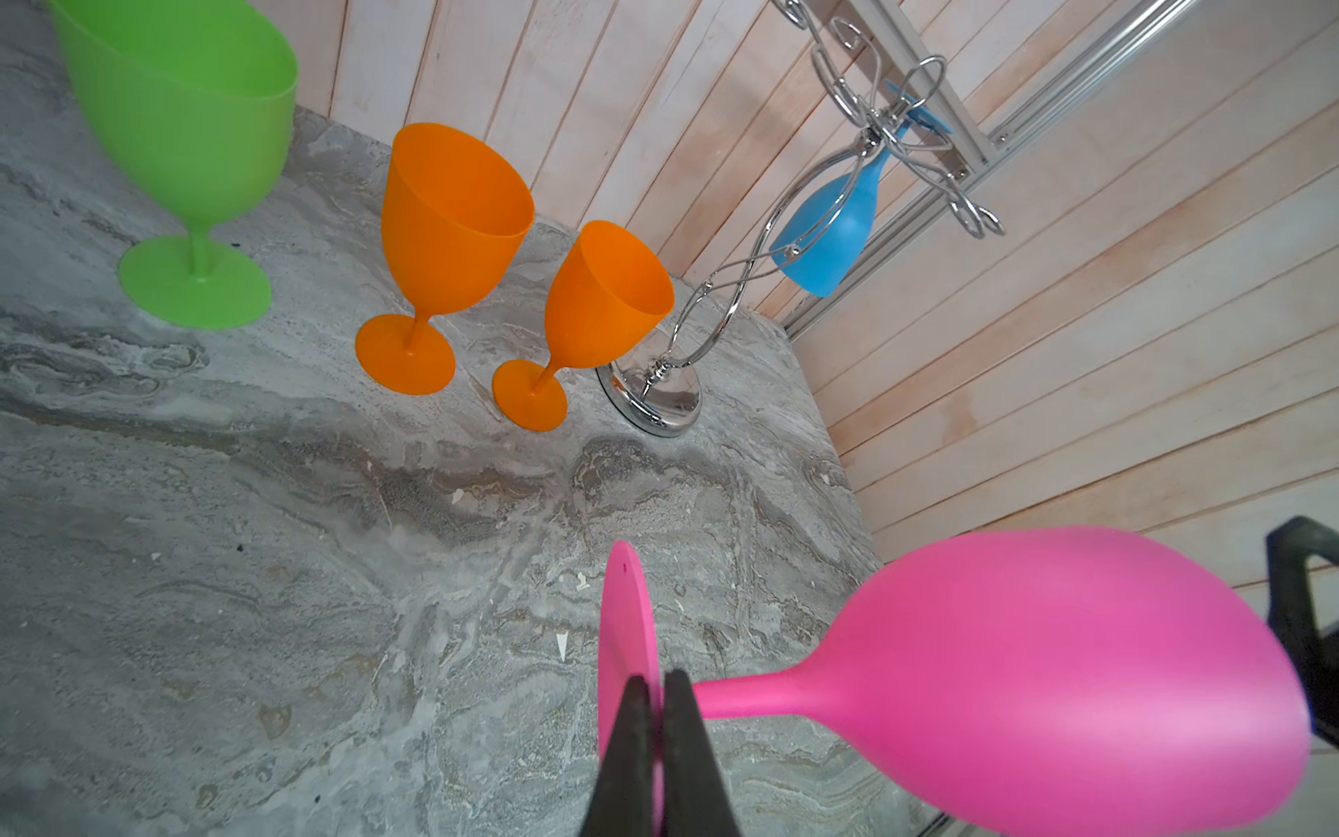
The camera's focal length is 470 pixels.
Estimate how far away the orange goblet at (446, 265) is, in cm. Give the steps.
Actual size ~ 18.5 cm
Opposite edges: (423, 394), (471, 137)
Apparent size = sqrt((471 - 423)**2 + (394 - 137)**2) = 261 px
Depth = focal length * actual size / apparent size = 470 * 18.5 / 261 = 33.3 cm
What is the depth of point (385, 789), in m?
0.257
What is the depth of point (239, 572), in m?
0.263
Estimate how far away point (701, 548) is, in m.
0.492
